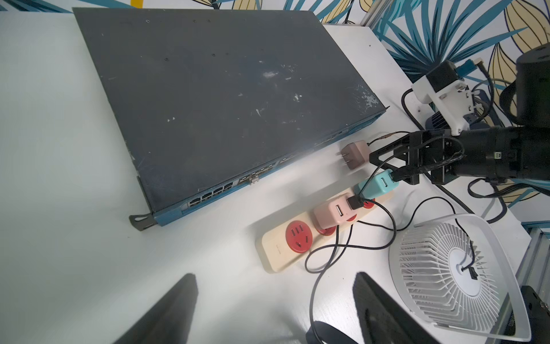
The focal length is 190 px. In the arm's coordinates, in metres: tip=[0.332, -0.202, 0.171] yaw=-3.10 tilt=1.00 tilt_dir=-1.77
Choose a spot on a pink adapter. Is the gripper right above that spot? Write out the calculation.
Pink adapter: at (336, 211)
Spot straight below the gripper: (228, 280)
Gap right in the image ≈ 0.118 m
Gap up in the image ≈ 0.071 m
Image right, in the arm's axes = (cos(yaw), sin(yaw)) = (cos(-3.10), sin(-3.10)) = (-0.999, -0.042)
Image up, in the arm's axes = (-sin(yaw), cos(yaw)) = (0.042, -0.999)
Move = gap right · image right + gap up · image up = 0.118 · (-0.999, -0.042) + 0.071 · (0.042, -0.999) = (-0.115, -0.076) m
Goal = tip + move = (0.332, -0.202) + (-0.115, -0.076) = (0.217, -0.278) m
Distance to move = √((-0.115)² + (-0.076)²) = 0.138 m
Lined up (within 0.02 m)? 0.138 ≥ 0.02, so no
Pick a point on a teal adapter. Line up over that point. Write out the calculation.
Teal adapter: at (377, 185)
Spot straight below the gripper: (228, 280)
Gap right in the image ≈ 0.178 m
Gap up in the image ≈ 0.106 m
Image right, in the arm's axes = (cos(yaw), sin(yaw)) = (cos(-3.10), sin(-3.10)) = (-0.999, -0.042)
Image up, in the arm's axes = (-sin(yaw), cos(yaw)) = (0.042, -0.999)
Move = gap right · image right + gap up · image up = 0.178 · (-0.999, -0.042) + 0.106 · (0.042, -0.999) = (-0.173, -0.113) m
Goal = tip + move = (0.332, -0.202) + (-0.173, -0.113) = (0.159, -0.315) m
Distance to move = √((-0.173)² + (-0.113)²) = 0.207 m
Lined up before the move (within 0.02 m)? 0.207 ≥ 0.02, so no
